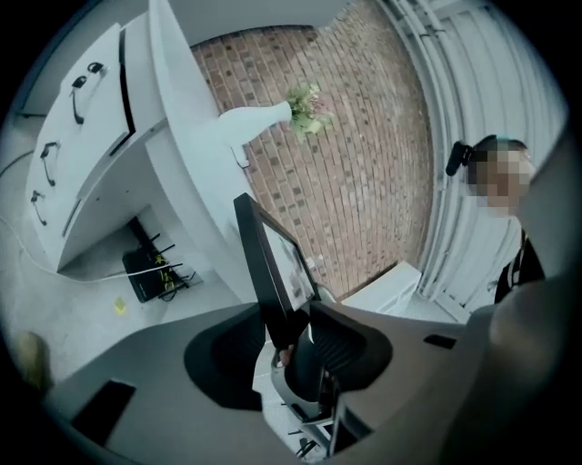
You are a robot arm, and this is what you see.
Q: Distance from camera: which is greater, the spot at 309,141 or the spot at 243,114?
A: The spot at 309,141.
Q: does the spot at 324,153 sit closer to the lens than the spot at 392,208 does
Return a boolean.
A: True
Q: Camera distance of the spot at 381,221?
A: 103.9 cm.
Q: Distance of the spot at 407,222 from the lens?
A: 117.0 cm.
